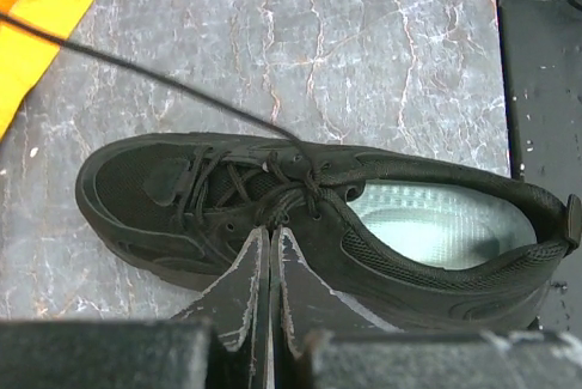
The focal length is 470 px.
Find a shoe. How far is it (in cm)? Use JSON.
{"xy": [176, 202], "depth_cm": 24.9}
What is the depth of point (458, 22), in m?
0.364
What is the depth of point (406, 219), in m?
0.261
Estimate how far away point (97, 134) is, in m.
0.361
